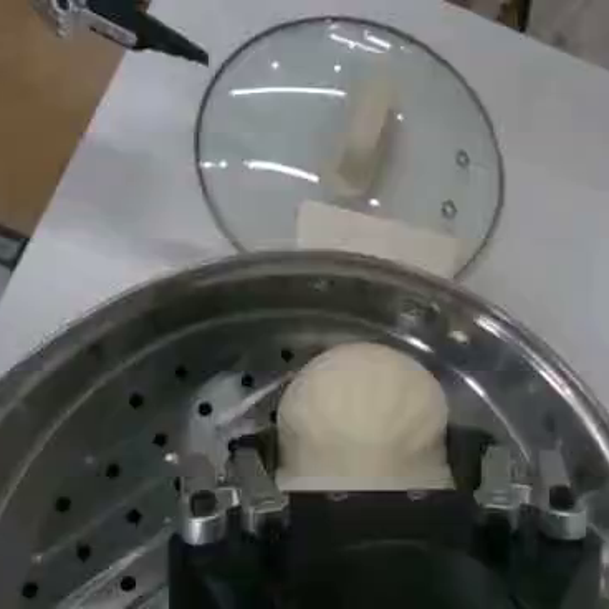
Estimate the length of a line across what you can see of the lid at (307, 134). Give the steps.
Physical size ≈ 27.4 cm
Endpoints: (198, 125), (498, 152)
Size in the image = √((498 − 198)² + (152 − 125)²) = 301 px
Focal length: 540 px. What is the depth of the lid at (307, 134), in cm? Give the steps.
Distance = focal length × physical size ÷ size in the image = 540 × 27.4 ÷ 301 = 49.2 cm
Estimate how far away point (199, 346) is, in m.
0.269
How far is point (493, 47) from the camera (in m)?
0.540
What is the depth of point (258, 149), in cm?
47.1
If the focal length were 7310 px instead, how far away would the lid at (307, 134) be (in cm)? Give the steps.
Distance = focal length × physical size ÷ size in the image = 7310 × 27.4 ÷ 301 = 665.4 cm
